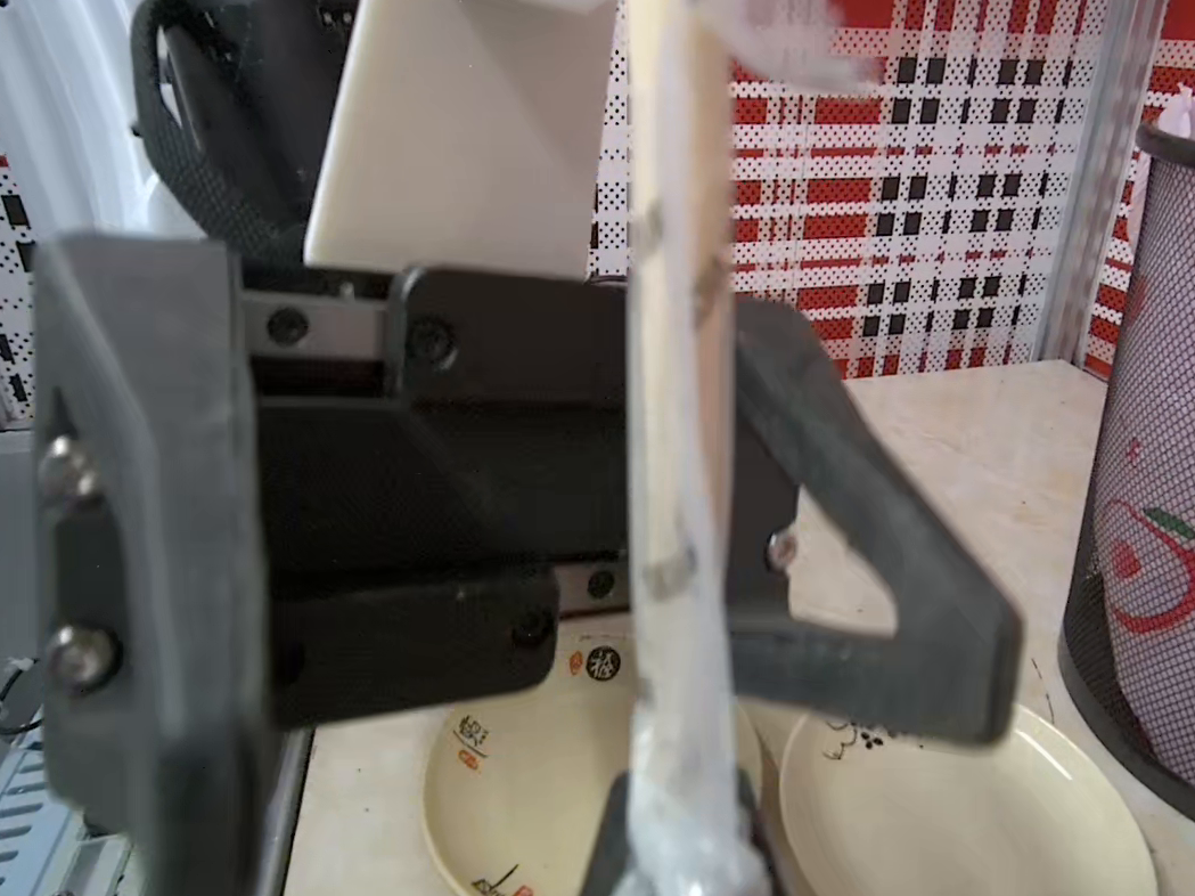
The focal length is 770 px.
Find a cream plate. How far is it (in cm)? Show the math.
Position in the image: (972, 856)
Edges: (802, 870), (1149, 855)
Apparent size = √((1149 − 802)² + (870 − 855)²) = 347 px
True size ≈ 14.5 cm
Distance from the camera = focal length × true size / apparent size = 770 × 14.5 / 347 = 32.2 cm
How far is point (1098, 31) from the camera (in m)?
0.751
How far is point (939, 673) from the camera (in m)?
0.092
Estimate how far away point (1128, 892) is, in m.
0.308
